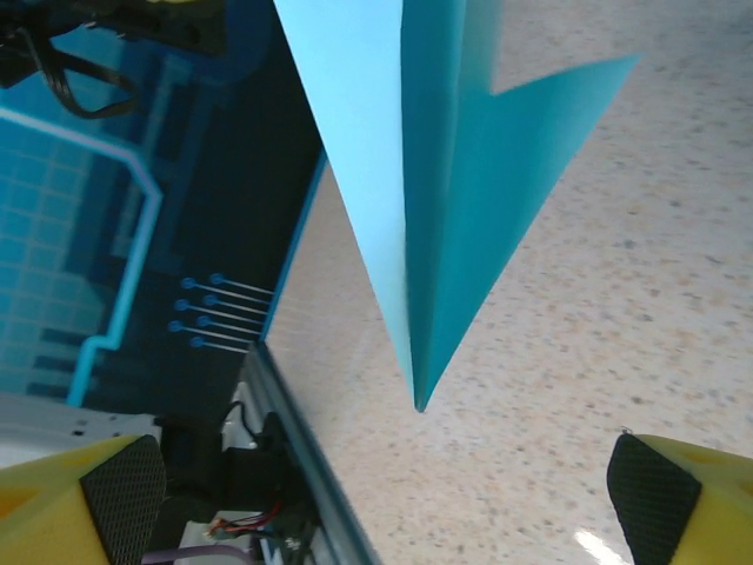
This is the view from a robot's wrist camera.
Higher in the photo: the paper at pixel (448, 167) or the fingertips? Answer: The paper at pixel (448, 167).
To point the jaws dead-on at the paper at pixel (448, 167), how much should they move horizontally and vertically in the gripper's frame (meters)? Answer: Right: 0.014 m; up: 0.051 m.
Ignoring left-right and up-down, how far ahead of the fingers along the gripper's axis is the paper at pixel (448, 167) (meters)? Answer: ~0.032 m.
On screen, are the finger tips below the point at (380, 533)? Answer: No.
